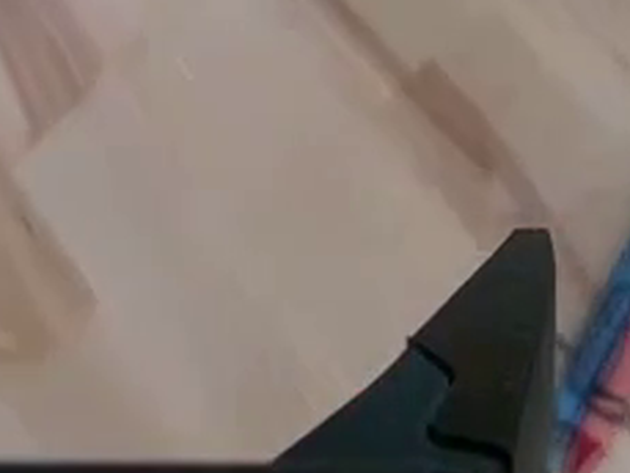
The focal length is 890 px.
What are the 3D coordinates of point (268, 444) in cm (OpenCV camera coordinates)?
(-1.0, 5.1, 23.8)

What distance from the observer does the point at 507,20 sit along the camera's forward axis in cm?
21.1

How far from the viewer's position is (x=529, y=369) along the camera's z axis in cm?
7.1

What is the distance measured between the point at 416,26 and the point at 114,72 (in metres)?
0.09

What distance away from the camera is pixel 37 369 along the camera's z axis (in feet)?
0.89

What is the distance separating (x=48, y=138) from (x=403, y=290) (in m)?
0.11

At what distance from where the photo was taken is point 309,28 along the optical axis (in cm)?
23.5

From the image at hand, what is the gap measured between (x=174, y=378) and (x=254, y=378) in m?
0.02

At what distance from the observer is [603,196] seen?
0.20 metres

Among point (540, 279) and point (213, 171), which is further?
point (213, 171)

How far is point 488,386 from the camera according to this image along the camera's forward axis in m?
0.07

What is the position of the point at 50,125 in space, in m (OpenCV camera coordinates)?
(-0.071, -0.032, 0.271)

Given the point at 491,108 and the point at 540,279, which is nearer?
the point at 540,279

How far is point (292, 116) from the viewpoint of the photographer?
0.777ft

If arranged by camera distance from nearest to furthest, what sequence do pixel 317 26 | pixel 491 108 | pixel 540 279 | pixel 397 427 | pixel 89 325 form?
1. pixel 397 427
2. pixel 540 279
3. pixel 491 108
4. pixel 317 26
5. pixel 89 325

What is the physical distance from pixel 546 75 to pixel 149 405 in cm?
13.3

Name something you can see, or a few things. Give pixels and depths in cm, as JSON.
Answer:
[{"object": "blue crayon", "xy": [625, 287], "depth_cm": 19.7}]

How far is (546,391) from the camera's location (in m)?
0.08
